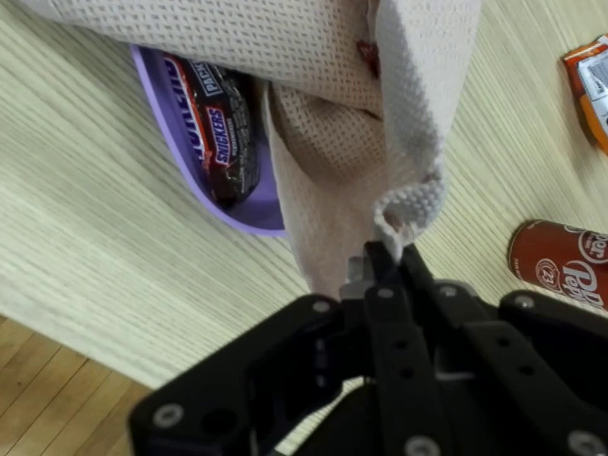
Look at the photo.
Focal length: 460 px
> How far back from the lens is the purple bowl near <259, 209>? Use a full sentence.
The estimated depth of the purple bowl near <259, 209> from the camera is 270 mm.
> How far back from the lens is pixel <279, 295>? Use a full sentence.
The estimated depth of pixel <279, 295> from the camera is 307 mm.
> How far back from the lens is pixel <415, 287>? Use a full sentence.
The estimated depth of pixel <415, 287> from the camera is 135 mm.
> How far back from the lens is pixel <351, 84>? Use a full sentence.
The estimated depth of pixel <351, 84> from the camera is 211 mm.
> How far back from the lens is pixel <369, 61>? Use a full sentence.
The estimated depth of pixel <369, 61> from the camera is 210 mm.
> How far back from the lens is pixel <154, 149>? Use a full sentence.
The estimated depth of pixel <154, 149> from the camera is 252 mm.
